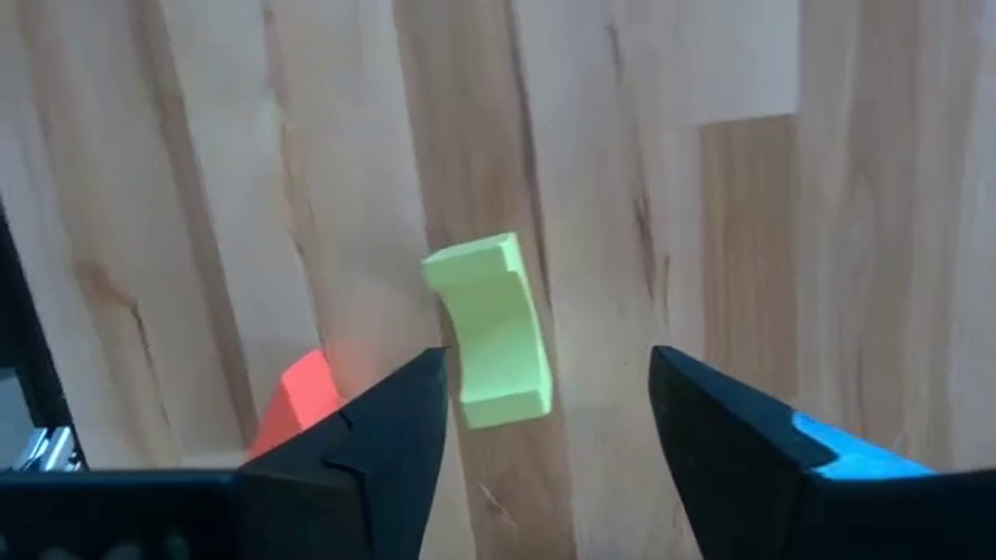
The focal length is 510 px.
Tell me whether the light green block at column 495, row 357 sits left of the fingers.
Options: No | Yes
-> Yes
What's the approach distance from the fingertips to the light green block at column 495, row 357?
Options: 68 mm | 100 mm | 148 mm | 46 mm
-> 68 mm
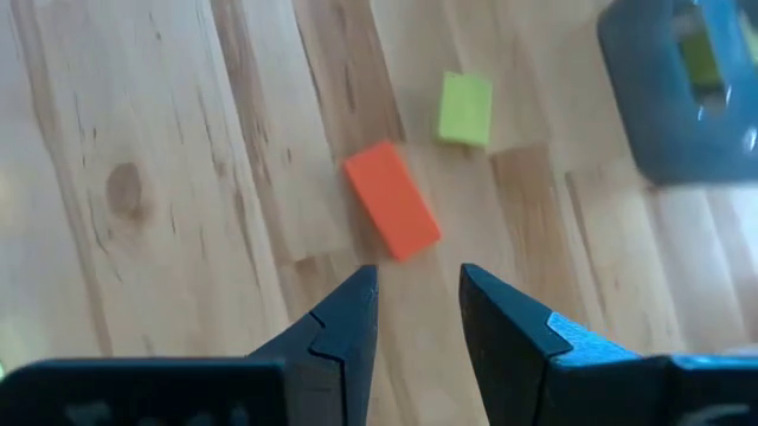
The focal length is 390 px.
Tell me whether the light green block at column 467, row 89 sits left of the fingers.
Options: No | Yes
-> No
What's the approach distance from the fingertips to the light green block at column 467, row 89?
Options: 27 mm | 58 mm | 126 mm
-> 126 mm
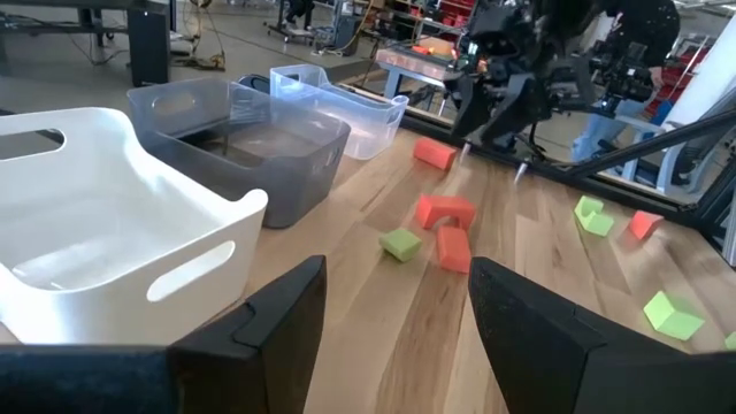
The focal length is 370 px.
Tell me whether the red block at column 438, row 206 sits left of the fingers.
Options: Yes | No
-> No
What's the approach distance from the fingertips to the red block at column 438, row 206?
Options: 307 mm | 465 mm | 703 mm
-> 307 mm
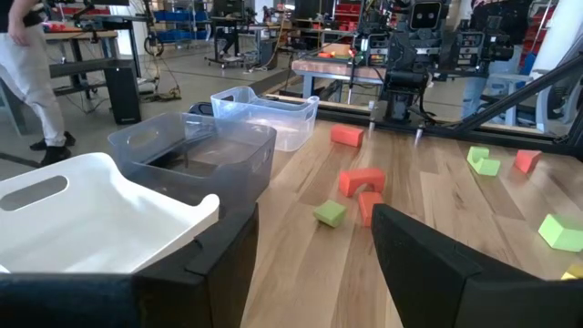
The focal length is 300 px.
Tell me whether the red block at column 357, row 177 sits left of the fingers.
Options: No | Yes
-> No
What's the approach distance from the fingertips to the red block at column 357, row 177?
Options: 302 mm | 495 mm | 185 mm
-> 302 mm
